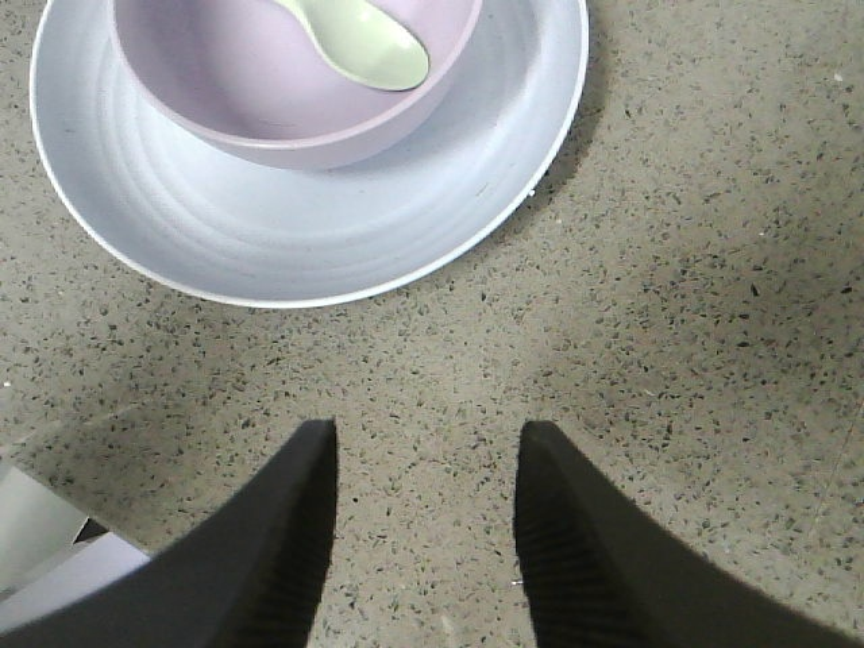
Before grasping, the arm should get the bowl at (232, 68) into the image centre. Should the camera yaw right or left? Left.
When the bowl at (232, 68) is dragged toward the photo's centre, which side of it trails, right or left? Left.
